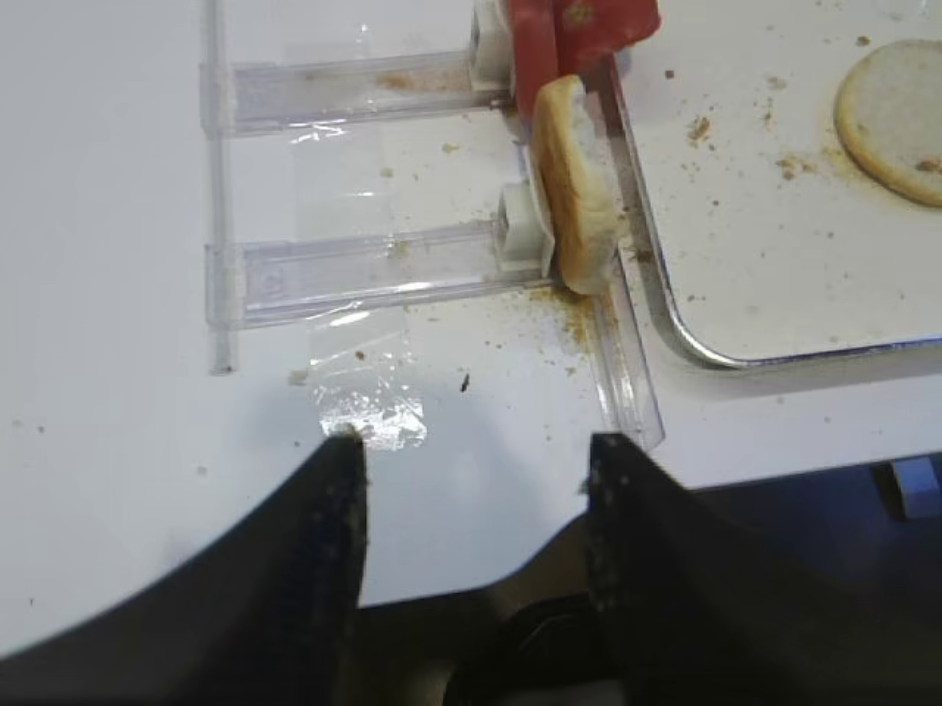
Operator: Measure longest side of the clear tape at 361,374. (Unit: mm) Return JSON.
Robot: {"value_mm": 66}
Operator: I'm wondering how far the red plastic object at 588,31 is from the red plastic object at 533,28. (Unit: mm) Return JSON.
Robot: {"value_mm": 36}
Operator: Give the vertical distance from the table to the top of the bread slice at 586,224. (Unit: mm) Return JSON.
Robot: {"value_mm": 84}
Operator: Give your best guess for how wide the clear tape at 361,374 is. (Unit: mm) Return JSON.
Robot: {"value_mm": 45}
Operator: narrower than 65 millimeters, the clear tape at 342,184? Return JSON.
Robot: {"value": true}
